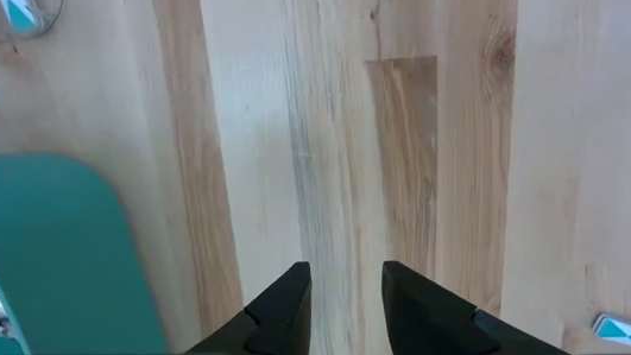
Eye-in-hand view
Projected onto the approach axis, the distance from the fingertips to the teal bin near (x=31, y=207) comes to 2 inches.
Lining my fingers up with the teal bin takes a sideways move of 5 inches to the left.
